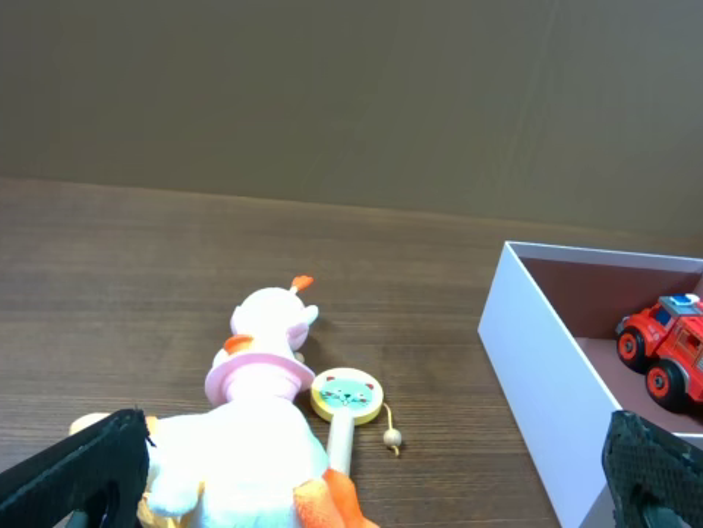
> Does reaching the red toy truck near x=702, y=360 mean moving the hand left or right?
right
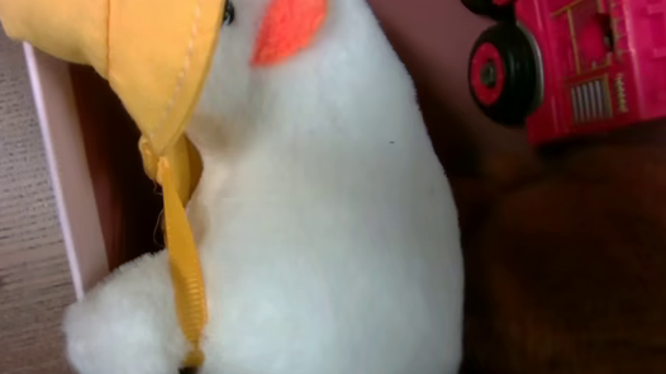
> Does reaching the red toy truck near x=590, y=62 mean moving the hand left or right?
right
